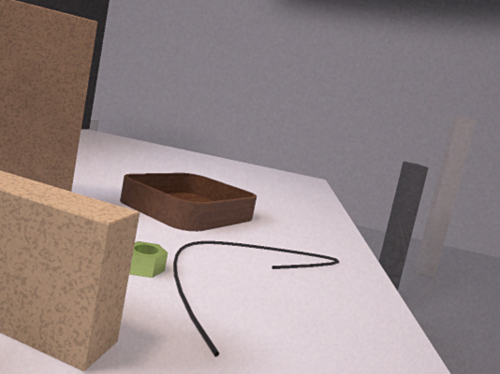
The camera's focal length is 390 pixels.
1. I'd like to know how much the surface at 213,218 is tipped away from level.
about 90 degrees
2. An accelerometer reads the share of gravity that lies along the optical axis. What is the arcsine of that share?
about 10 degrees
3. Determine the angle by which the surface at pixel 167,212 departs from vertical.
about 0 degrees
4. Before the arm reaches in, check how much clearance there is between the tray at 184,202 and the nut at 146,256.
about 12.2 centimetres
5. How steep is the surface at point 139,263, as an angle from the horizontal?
about 90 degrees
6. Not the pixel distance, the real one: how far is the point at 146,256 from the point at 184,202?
about 16.2 centimetres
